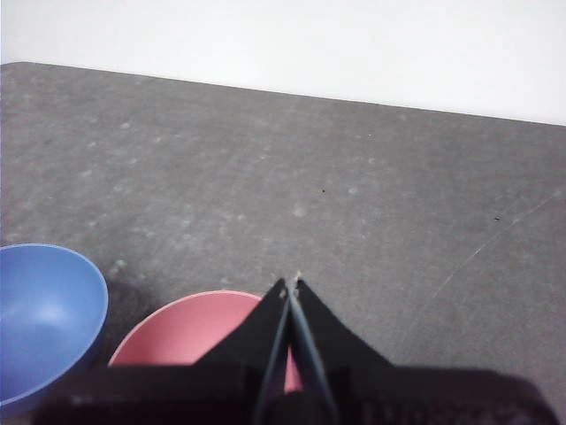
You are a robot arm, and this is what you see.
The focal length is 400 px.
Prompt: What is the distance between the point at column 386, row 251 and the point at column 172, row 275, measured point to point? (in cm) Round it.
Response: approx 25 cm

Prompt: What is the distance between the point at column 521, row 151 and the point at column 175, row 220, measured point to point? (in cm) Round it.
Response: approx 54 cm

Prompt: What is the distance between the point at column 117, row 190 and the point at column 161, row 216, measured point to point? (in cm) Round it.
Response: approx 9 cm

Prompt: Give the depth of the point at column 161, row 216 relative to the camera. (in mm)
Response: That's 512 mm.

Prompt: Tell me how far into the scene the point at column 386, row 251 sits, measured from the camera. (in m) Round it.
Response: 0.47 m, roughly.

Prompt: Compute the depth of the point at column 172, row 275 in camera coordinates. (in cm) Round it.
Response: 44 cm.

